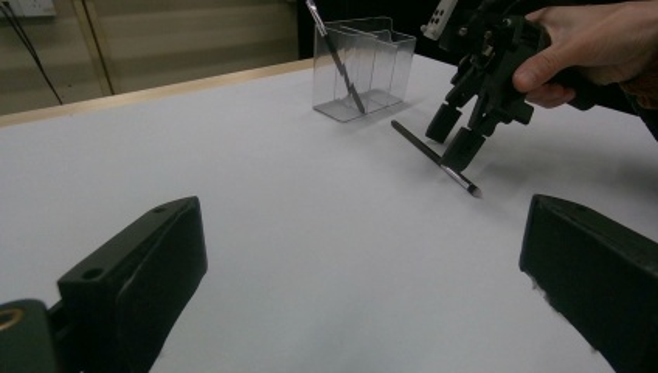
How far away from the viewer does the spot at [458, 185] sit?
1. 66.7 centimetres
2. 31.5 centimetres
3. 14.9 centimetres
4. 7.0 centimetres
2.
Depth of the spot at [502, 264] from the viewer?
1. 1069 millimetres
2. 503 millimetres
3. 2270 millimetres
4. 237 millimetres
4.
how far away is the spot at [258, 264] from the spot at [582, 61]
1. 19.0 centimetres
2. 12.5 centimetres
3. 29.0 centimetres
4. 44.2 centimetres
3.
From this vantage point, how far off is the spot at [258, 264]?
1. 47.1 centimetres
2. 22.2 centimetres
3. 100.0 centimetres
2.
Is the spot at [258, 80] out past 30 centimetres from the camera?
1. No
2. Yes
2.
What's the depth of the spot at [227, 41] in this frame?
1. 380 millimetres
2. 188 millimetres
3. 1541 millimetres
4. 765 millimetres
3.
